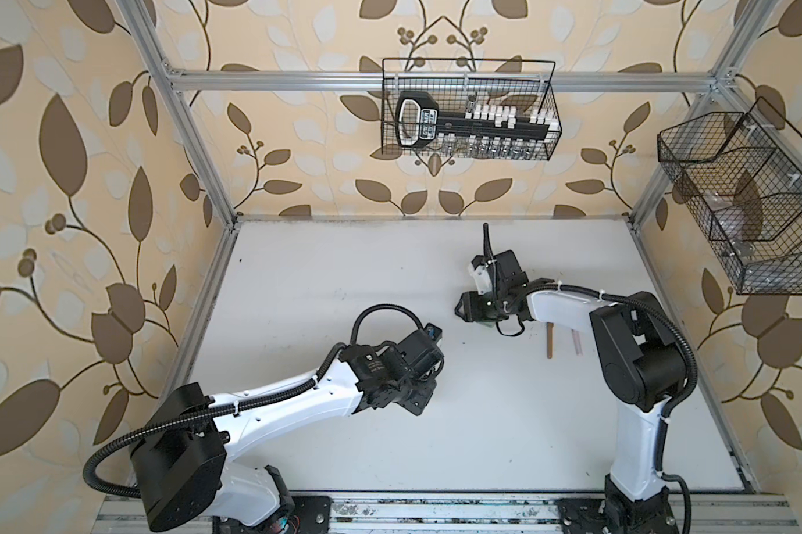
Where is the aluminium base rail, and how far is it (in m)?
(380, 524), 0.761 m
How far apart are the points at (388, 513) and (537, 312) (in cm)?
44.7
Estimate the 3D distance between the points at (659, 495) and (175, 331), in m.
1.001
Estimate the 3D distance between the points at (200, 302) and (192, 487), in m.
0.782
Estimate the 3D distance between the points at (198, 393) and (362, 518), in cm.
46.6
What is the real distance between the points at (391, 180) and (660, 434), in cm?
83.4
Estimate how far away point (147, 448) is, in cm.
45.5
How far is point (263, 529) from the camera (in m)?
0.648
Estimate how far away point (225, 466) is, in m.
0.424
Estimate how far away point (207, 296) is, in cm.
111.6
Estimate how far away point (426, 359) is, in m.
0.633
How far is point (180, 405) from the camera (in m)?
0.440
